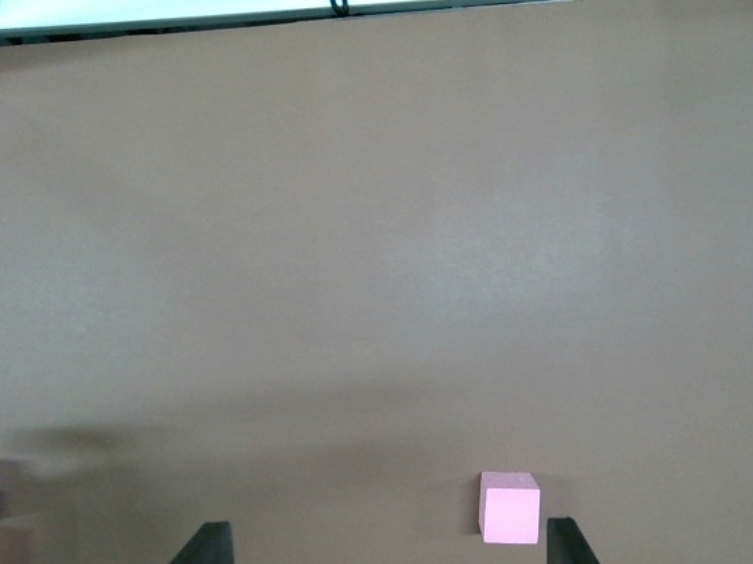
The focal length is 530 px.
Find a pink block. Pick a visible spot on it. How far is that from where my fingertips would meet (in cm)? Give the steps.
Where the fingertips would meet: pixel (392, 526), depth: about 16.4 cm
Pink block: pixel (508, 494), depth: about 58.3 cm
Forward = object depth - fingertip depth = 58.3 - 16.4 = 41.9 cm
Right of the fingertips: about 10.0 cm
Down from the fingertips: about 11.8 cm
Straight-line distance = sqrt(forward^2 + right^2 + down^2) = sqrt(41.9^2 + 10.0^2 + 11.8^2) = 44.7 cm
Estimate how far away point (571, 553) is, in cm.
12.6
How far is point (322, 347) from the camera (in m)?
0.635
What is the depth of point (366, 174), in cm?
62.6
